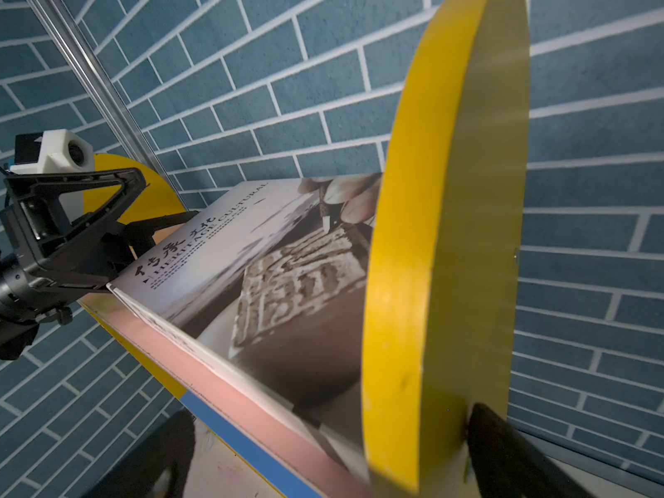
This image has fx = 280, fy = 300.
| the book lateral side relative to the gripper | Left |
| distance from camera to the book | 168 millimetres |
